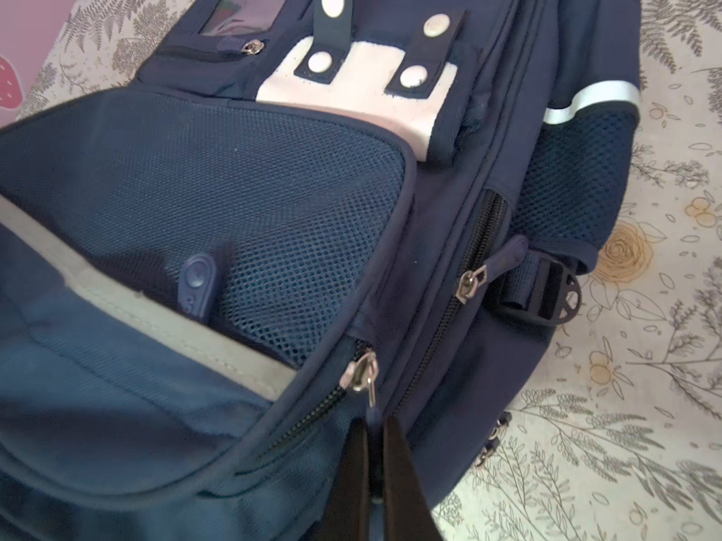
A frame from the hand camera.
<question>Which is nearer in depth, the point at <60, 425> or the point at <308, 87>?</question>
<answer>the point at <60, 425></answer>
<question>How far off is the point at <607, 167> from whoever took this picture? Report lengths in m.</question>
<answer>0.14 m</answer>
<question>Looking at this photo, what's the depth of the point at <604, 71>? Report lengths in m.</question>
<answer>0.15 m</answer>
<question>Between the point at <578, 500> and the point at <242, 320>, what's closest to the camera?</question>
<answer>the point at <242, 320></answer>
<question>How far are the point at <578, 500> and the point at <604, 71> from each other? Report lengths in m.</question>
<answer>0.22 m</answer>
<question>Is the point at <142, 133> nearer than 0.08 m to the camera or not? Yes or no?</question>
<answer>no</answer>
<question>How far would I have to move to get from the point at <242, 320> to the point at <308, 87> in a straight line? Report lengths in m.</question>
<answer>0.13 m</answer>
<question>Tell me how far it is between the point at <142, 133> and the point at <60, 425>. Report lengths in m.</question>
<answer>0.14 m</answer>
